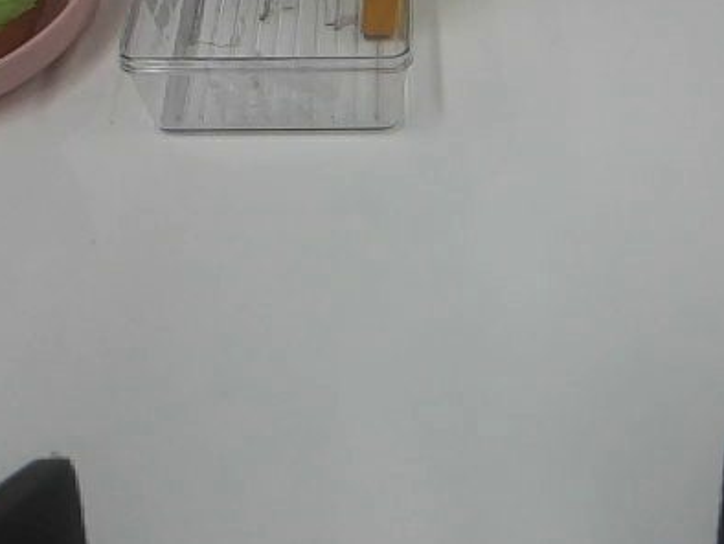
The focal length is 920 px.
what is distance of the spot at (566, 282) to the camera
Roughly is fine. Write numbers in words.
Forty centimetres.
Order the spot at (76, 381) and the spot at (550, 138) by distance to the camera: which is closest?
The spot at (76, 381).
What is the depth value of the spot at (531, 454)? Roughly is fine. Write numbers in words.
Thirty-five centimetres.
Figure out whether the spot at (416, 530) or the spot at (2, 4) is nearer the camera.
The spot at (416, 530).
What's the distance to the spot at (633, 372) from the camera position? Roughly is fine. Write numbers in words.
Thirty-seven centimetres.
